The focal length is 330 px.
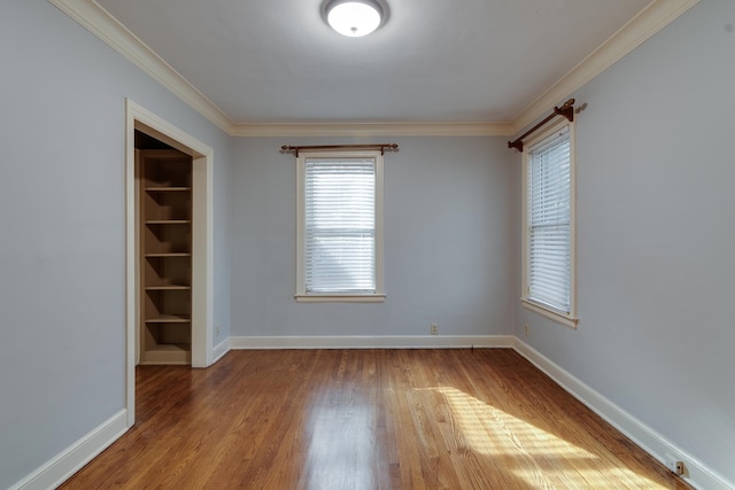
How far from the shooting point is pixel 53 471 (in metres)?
1.71

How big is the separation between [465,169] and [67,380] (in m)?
3.88

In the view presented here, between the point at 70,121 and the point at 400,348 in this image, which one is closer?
the point at 70,121

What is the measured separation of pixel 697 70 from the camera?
172 cm

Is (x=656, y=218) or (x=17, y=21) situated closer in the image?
(x=17, y=21)

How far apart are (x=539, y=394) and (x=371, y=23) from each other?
302 centimetres

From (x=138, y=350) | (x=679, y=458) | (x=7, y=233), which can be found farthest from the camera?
(x=138, y=350)

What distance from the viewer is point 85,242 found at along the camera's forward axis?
1929 millimetres

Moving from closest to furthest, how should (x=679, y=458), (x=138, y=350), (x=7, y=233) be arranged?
(x=7, y=233) < (x=679, y=458) < (x=138, y=350)

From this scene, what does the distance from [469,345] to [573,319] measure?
143cm

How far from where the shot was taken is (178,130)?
284 cm

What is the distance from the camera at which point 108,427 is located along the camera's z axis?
2.09 m

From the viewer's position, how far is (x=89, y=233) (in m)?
1.95

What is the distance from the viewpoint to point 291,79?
2799 mm

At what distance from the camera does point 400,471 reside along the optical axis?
6.03 feet

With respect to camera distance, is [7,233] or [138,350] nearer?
[7,233]

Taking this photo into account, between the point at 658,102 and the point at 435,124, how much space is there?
7.17 feet

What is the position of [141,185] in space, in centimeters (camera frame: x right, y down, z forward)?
(-242, -64, 358)

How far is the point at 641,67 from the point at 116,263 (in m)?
3.56

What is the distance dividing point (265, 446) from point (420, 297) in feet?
7.77

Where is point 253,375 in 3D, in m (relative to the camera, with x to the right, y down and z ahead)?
(-1.09, 1.25, 3.18)

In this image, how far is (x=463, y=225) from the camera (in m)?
3.96

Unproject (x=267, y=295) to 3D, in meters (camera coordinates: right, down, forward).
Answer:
(-1.20, 0.60, 3.97)
